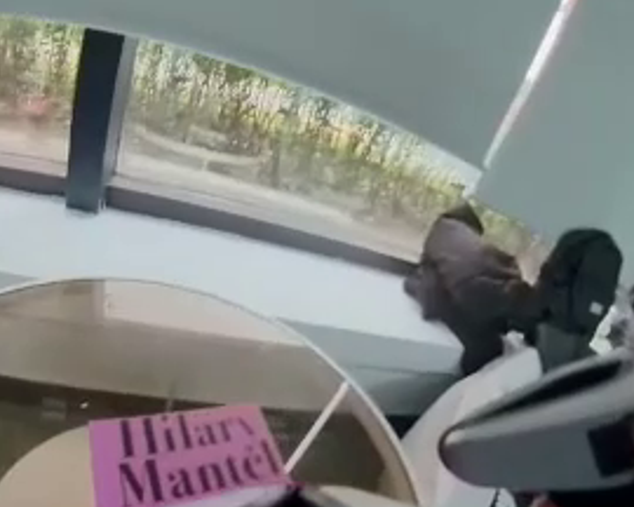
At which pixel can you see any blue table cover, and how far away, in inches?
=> not visible
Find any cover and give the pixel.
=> (184, 458)
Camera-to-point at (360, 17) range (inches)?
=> ~23.1 in
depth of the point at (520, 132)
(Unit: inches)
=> ~31.6 in
